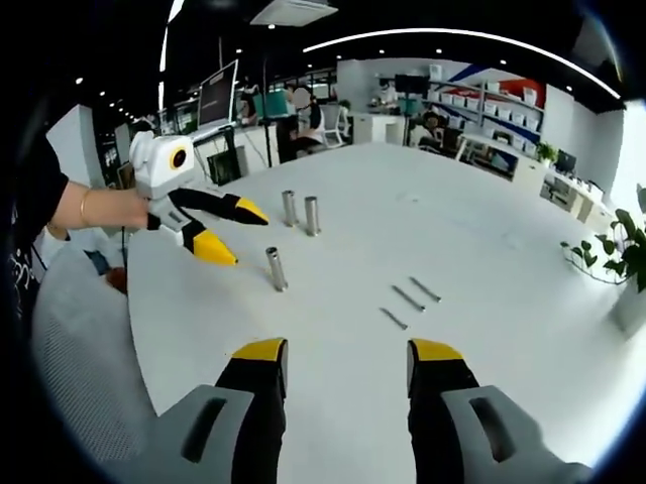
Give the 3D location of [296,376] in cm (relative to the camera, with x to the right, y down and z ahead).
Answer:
(-3.9, 12.5, 17.4)

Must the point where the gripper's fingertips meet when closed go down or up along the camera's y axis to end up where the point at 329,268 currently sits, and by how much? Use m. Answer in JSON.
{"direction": "up", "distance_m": 0.030}

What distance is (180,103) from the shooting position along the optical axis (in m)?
3.06

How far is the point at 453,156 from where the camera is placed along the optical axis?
139.72 inches

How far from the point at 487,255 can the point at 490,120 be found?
5256mm

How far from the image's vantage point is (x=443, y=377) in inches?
2.72

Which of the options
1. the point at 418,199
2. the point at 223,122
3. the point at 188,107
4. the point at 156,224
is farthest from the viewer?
the point at 188,107

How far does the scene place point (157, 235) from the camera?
1.200ft

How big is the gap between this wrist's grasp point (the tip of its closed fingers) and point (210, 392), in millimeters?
89

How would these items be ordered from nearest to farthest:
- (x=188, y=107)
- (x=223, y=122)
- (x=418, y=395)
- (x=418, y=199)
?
(x=418, y=395)
(x=418, y=199)
(x=223, y=122)
(x=188, y=107)

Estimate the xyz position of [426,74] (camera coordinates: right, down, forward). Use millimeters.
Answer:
(2229, -4270, 3660)

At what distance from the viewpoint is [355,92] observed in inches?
181.75

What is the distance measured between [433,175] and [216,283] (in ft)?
2.17

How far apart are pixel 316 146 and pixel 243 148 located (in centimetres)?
83.3

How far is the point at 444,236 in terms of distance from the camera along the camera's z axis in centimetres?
35.3

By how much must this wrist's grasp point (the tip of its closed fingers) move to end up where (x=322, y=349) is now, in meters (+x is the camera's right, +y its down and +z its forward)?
(-0.018, 0.044, 0.074)

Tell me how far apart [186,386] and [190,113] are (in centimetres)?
532.3

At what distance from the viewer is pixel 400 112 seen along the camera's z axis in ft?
11.25

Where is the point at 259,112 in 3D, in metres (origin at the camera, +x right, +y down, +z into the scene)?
(-0.699, -1.215, 1.578)

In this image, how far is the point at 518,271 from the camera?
0.27 metres

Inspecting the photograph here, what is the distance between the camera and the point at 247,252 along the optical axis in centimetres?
31.9

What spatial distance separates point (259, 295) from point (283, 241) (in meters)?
0.11

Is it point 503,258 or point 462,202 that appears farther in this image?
point 462,202

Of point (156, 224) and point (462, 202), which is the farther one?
point (462, 202)

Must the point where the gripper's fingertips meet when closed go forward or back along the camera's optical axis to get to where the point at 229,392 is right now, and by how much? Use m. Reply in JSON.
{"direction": "back", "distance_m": 0.071}

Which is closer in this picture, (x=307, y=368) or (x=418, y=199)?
(x=307, y=368)

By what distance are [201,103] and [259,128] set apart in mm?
1342
